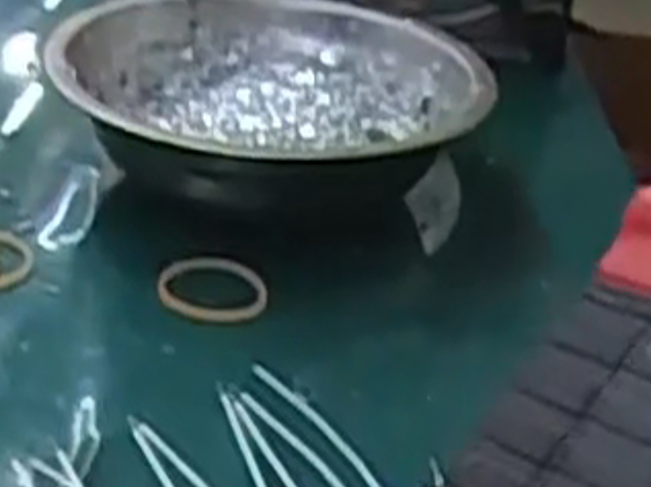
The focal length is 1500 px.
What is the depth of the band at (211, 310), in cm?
39.6
